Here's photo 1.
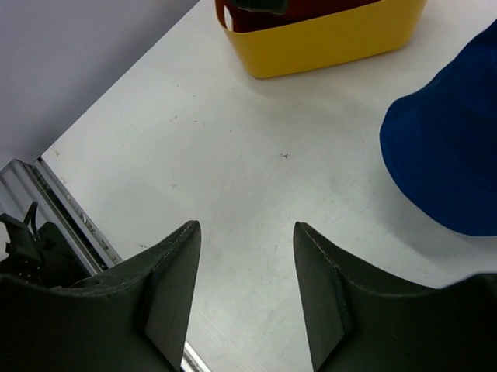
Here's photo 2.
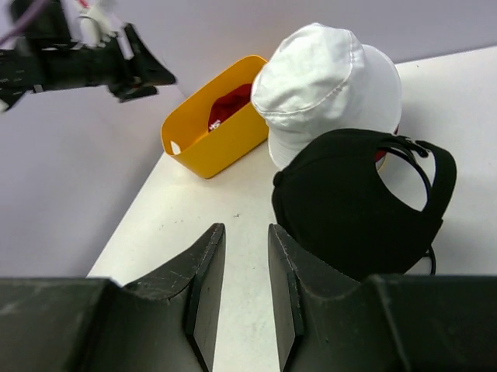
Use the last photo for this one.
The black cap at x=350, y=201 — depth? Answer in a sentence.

The distance from the camera to the black cap at x=350, y=201 is 25.3 centimeters.

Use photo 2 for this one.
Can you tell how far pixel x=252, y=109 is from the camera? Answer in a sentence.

The distance between the camera and pixel x=252, y=109 comes out to 65.2 centimeters.

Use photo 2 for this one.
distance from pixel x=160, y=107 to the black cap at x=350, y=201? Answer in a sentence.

The real-world distance between pixel x=160, y=107 and the black cap at x=350, y=201 is approximately 86.9 centimeters.

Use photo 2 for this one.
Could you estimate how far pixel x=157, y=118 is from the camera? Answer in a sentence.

The photo places pixel x=157, y=118 at a depth of 98.9 centimeters.

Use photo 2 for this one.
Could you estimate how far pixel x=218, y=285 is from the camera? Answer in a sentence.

The photo places pixel x=218, y=285 at a depth of 12.0 centimeters.

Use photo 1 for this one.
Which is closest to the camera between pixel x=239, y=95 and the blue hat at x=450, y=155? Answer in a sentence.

Of pixel x=239, y=95 and the blue hat at x=450, y=155, nearest the camera position is the blue hat at x=450, y=155.

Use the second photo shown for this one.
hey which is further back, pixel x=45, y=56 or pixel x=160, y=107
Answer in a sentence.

From the camera's viewpoint, the farther of pixel x=45, y=56 and pixel x=160, y=107 is pixel x=160, y=107.

